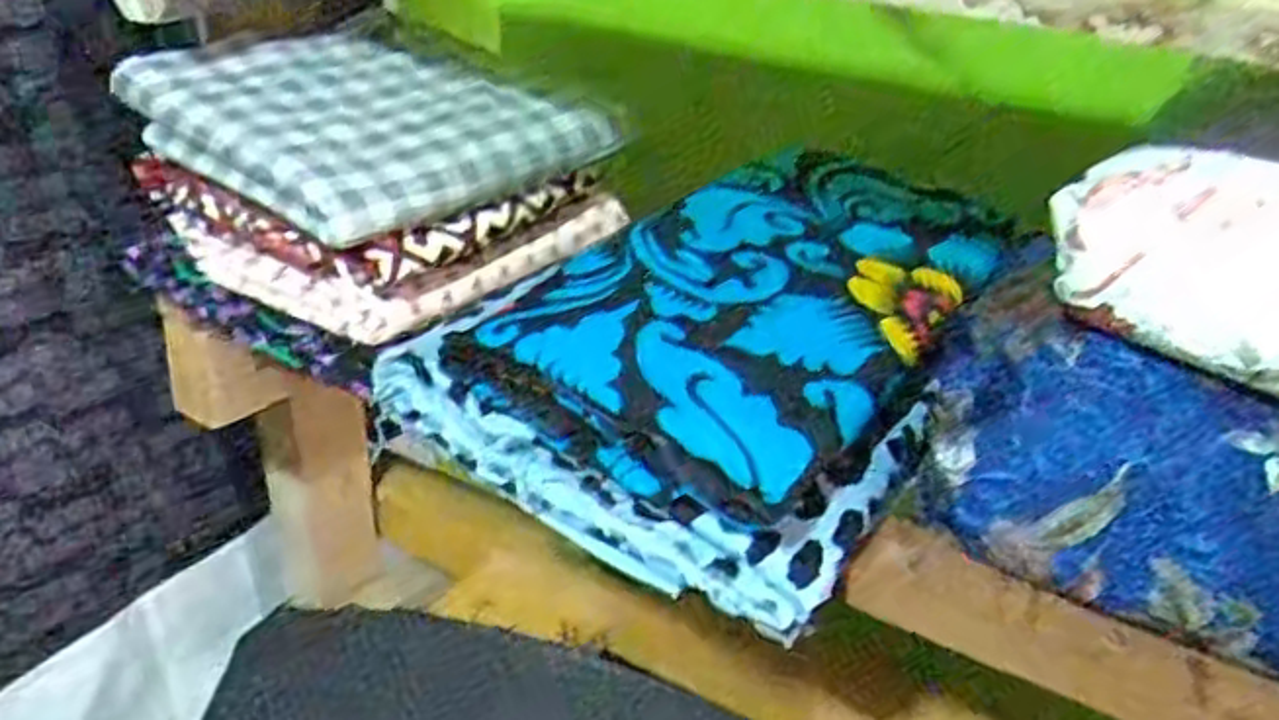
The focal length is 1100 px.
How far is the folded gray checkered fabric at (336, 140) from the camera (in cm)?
54.6
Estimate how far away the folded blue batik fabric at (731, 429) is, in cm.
50.3
